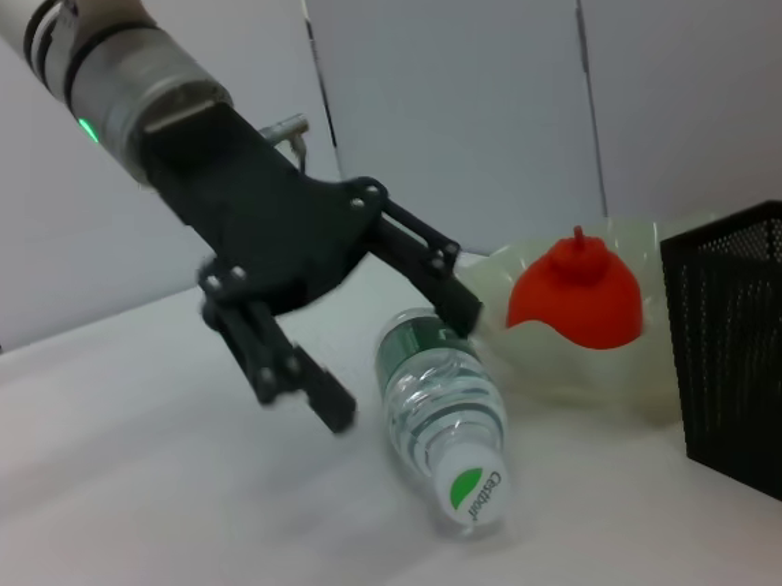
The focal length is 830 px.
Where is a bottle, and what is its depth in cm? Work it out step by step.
Pixel: (442, 400)
Endpoints: (390, 436), (502, 405)
Size in pixels = sqrt((502 - 390)^2 + (436 - 405)^2) = 116 px
Physical size ≈ 6.0 cm
Distance = focal length * physical size / size in pixels = 830 * 6.0 / 116 = 42.9 cm
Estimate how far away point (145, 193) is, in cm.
84.5
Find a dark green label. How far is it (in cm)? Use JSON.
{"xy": [414, 336], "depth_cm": 45.3}
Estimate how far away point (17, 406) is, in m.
0.650
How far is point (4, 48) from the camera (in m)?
0.753
